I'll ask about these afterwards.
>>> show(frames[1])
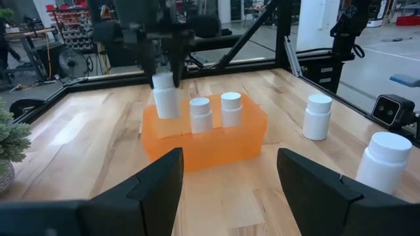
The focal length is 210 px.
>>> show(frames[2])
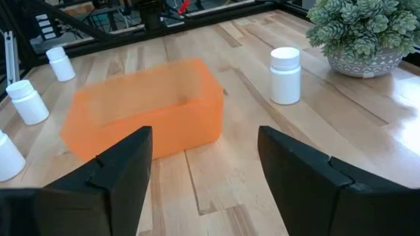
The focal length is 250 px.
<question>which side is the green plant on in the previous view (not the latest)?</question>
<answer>left</answer>
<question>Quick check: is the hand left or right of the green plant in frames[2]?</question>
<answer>left</answer>
